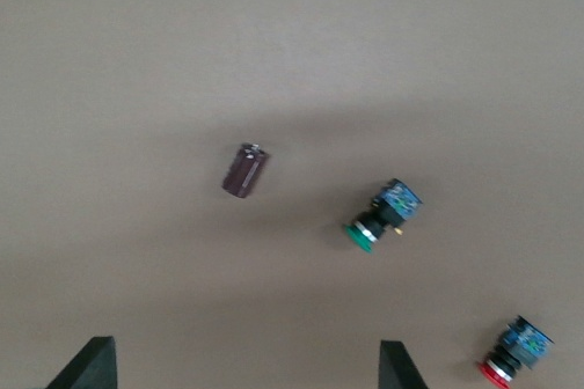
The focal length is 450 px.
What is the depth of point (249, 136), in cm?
47.4
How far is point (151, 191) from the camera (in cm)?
49.0
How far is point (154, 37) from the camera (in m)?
0.456
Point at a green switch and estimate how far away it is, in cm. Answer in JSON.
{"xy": [382, 217], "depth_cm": 46.4}
